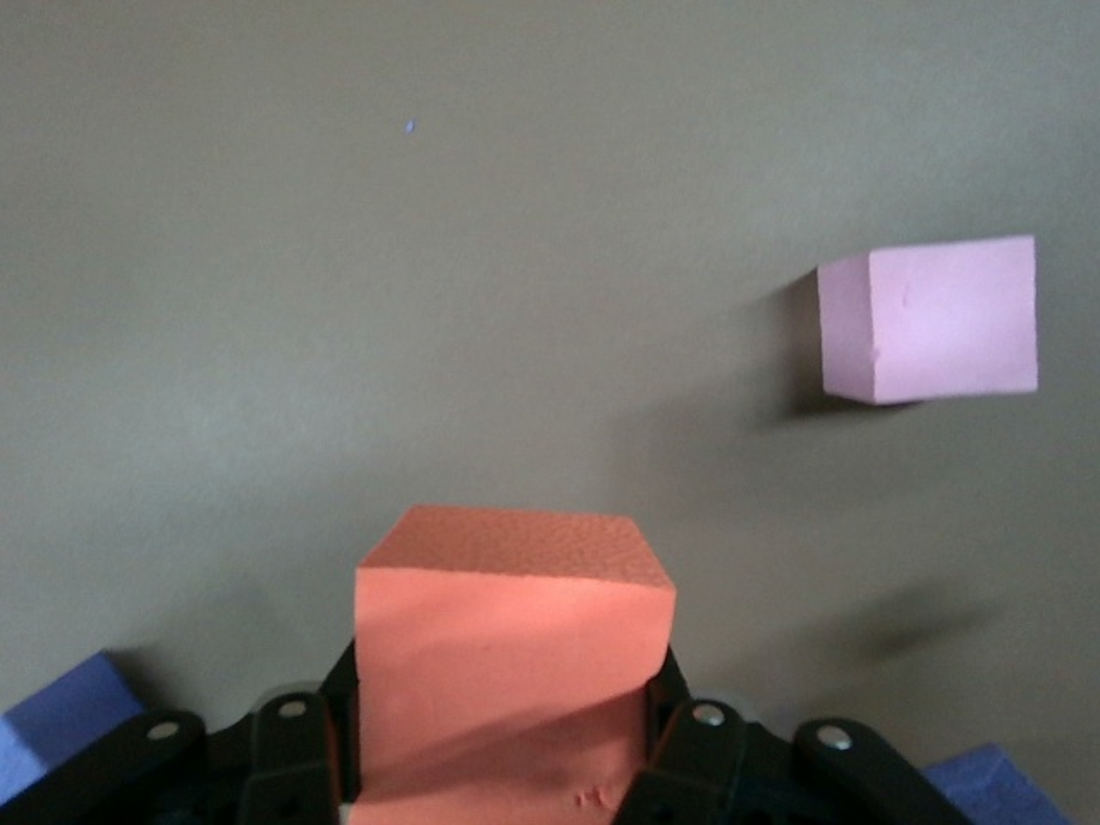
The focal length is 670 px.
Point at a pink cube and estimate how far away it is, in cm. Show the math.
Location: (922, 322)
Opposite edges: (923, 246), (936, 396)
Span in the image = sqrt((936 - 923)**2 + (396 - 246)**2) = 151 px
Real span ~ 5.8 cm
Distance from the camera = focal length * real span / span in the image = 670 * 5.8 / 151 = 25.7 cm
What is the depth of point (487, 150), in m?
0.312
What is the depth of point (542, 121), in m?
0.309
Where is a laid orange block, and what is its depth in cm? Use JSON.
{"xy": [513, 628], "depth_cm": 12.2}
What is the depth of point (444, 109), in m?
0.310
